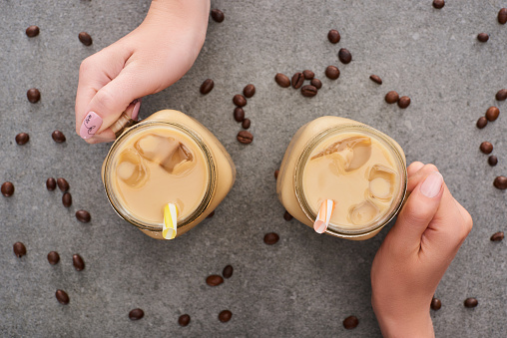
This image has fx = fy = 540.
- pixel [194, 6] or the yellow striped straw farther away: Pixel [194, 6].
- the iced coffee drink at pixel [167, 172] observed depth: 34.8 centimeters.
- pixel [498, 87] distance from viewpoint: 46.2 centimeters.
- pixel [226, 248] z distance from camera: 45.6 centimeters.
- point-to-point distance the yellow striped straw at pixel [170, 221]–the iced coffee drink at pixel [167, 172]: 3.4 centimeters.
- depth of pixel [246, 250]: 45.7 centimeters.
